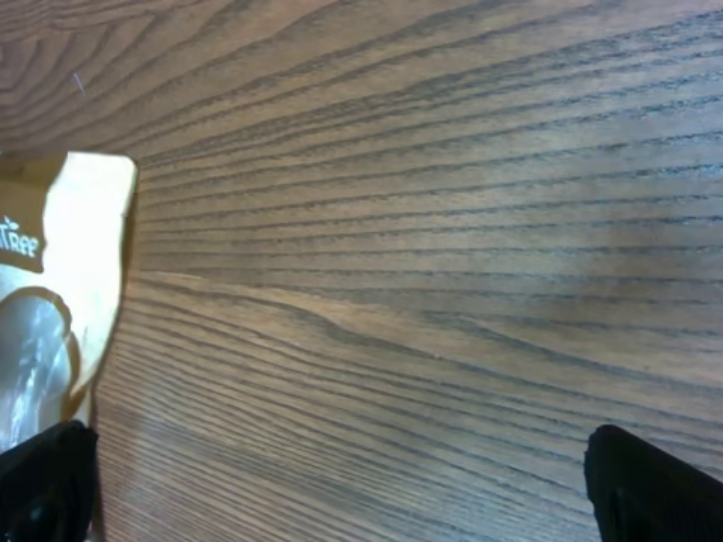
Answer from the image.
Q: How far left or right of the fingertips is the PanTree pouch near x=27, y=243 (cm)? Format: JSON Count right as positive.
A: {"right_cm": -16.5}
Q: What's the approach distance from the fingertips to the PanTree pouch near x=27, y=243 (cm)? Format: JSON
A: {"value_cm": 15.4}
